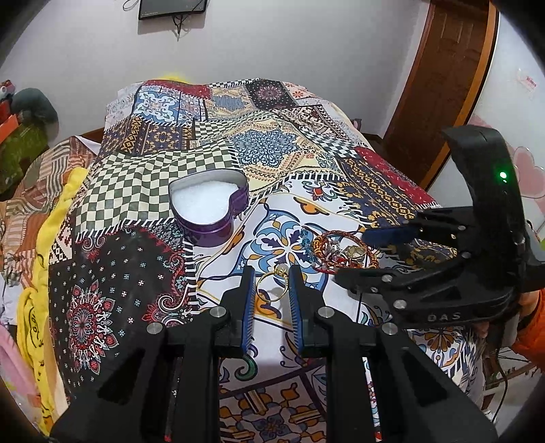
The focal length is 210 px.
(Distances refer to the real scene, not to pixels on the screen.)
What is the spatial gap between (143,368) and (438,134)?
2.054 metres

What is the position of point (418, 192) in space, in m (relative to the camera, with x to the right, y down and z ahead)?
(0.284, -0.053, 0.336)

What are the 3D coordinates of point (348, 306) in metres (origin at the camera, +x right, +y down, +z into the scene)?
(0.055, 0.063, 0.136)

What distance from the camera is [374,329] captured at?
0.068 metres

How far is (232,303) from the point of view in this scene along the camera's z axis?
0.087 metres

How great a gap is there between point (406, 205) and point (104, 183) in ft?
1.561

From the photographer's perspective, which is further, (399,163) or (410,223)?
(399,163)

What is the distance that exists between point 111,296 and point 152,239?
8.7 cm

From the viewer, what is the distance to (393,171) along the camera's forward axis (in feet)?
1.223

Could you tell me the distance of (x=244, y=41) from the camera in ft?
3.171

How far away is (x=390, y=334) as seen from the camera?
0.061 metres

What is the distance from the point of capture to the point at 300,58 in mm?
1168

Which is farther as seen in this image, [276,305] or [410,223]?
[410,223]

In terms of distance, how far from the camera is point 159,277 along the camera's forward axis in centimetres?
18.2

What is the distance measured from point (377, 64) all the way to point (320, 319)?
2.109 meters

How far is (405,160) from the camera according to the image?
1.694m

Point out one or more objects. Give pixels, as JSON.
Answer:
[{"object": "thin gold hoop", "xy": [270, 284]}]

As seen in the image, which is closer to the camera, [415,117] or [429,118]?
[429,118]
